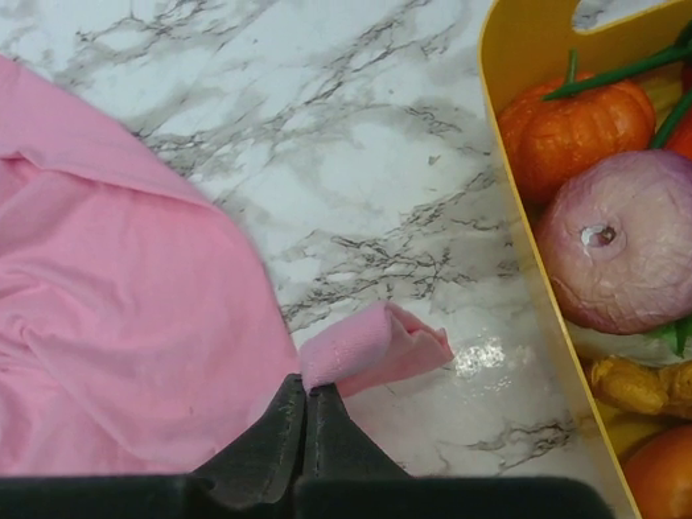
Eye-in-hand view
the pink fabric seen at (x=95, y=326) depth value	38.6 centimeters
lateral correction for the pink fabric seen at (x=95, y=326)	left: 17.0 centimeters
